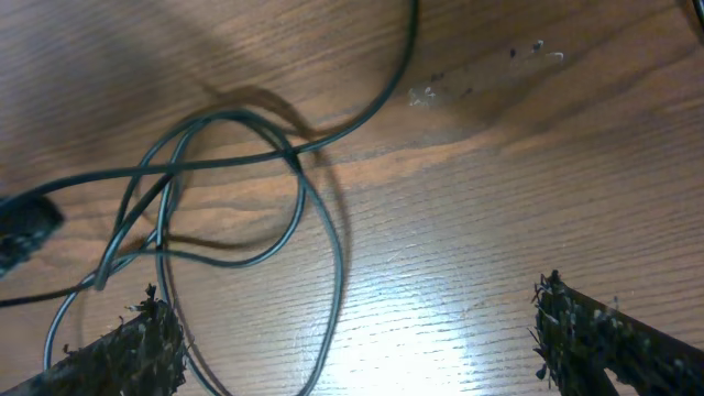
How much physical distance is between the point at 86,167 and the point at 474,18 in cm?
28.7

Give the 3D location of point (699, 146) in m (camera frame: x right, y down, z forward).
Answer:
(0.173, -0.025, 0.175)

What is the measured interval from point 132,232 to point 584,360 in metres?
0.280

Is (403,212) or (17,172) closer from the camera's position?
(403,212)

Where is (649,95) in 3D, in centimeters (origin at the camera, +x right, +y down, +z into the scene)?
(15.2, -5.1, 17.8)

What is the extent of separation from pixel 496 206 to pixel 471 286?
0.048 meters

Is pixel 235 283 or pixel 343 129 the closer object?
pixel 343 129

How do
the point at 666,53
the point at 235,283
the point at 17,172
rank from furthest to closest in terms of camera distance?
the point at 17,172 > the point at 235,283 > the point at 666,53

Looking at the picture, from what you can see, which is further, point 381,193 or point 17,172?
point 17,172

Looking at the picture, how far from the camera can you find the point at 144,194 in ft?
0.838

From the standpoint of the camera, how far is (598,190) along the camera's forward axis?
0.186 metres

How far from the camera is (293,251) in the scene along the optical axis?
0.230 metres

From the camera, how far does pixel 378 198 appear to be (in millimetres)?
215

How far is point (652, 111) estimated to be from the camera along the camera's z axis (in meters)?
0.178

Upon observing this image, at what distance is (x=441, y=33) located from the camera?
201 millimetres

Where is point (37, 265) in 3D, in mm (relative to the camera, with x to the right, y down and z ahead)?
(-250, 56, 284)

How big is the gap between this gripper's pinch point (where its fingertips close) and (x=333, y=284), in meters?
0.132

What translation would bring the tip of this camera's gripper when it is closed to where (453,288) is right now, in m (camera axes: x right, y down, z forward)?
(0.061, 0.019, 0.113)

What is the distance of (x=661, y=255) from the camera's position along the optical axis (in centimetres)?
18.1

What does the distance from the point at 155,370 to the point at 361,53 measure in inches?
7.39

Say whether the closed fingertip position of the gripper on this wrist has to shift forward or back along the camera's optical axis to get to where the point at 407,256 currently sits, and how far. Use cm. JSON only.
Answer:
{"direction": "forward", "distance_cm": 11.8}

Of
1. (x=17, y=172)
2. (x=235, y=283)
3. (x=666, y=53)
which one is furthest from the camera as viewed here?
(x=17, y=172)

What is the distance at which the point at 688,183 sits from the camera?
0.579 ft

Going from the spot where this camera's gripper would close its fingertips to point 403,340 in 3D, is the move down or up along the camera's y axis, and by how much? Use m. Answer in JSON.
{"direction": "down", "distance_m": 0.053}

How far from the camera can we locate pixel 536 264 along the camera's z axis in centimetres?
19.6

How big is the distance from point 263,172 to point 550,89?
174 mm

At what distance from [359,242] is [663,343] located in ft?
0.545
